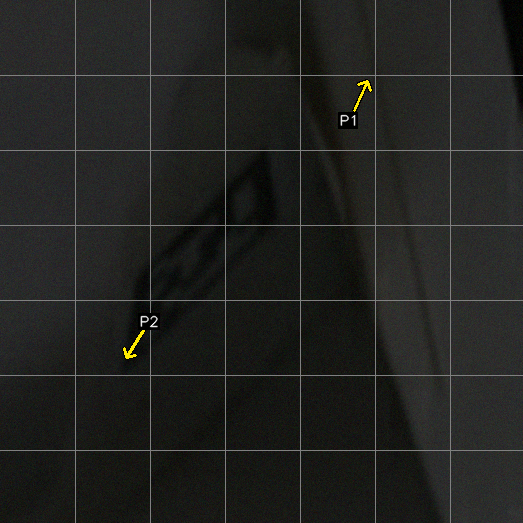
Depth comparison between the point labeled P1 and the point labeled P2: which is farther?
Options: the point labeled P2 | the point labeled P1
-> the point labeled P1
